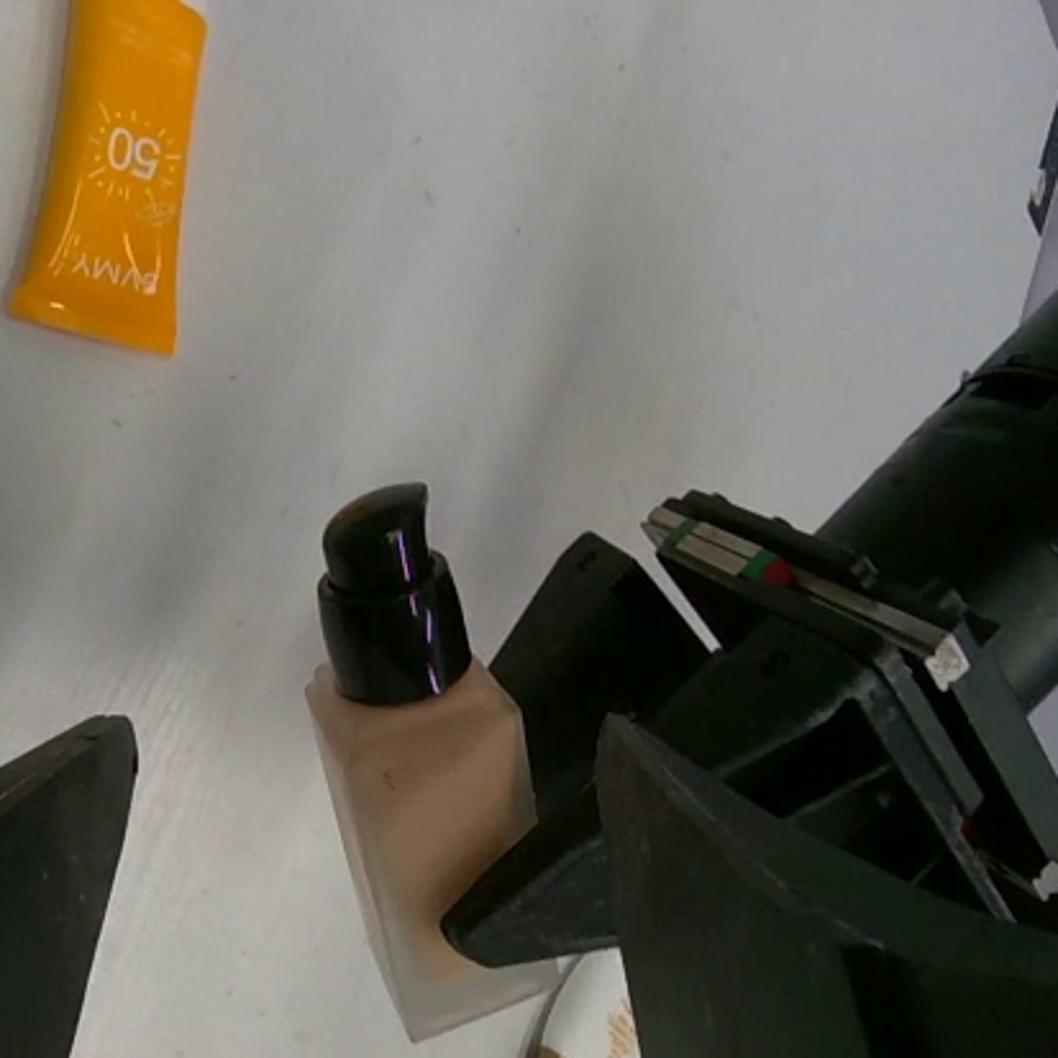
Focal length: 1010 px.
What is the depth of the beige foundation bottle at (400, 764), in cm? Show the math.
Actual size: about 3.4 cm
Edge pixels: (328, 783), (522, 734)
Size in pixels = sqrt((522 - 328)^2 + (783 - 734)^2) = 200 px
Depth = focal length * actual size / size in pixels = 1010 * 3.4 / 200 = 17.2 cm
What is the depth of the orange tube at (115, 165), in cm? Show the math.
Actual size: about 3.5 cm
Edge pixels: (51, 151), (184, 180)
Size in pixels = sqrt((184 - 51)^2 + (180 - 151)^2) = 136 px
Depth = focal length * actual size / size in pixels = 1010 * 3.5 / 136 = 26.0 cm
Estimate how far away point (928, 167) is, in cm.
59.4
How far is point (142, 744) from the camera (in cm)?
30.1
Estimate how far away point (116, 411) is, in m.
0.285
